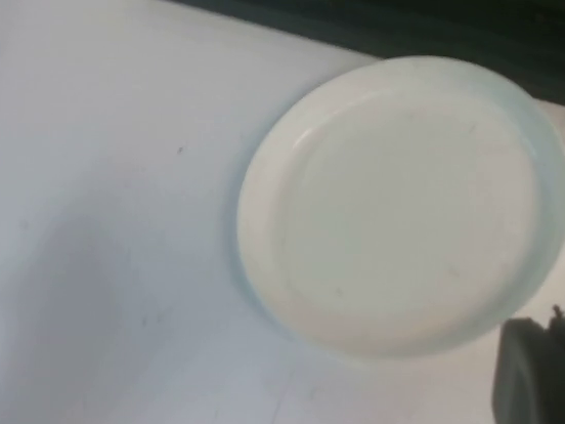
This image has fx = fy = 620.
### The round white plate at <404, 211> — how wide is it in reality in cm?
roughly 19 cm

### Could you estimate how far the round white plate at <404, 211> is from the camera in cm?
roughly 36 cm

